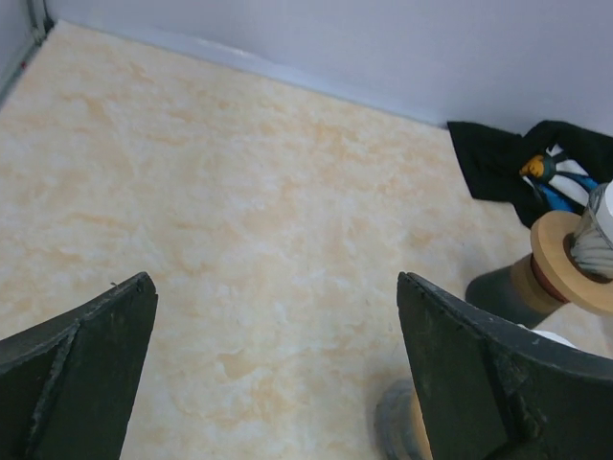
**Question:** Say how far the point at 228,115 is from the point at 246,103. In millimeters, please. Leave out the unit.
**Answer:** 42

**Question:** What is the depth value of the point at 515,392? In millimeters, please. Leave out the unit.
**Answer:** 79

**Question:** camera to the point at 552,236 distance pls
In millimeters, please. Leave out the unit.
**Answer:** 452

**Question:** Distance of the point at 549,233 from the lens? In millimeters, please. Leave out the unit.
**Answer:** 454

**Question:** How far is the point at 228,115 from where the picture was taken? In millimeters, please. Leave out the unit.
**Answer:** 593

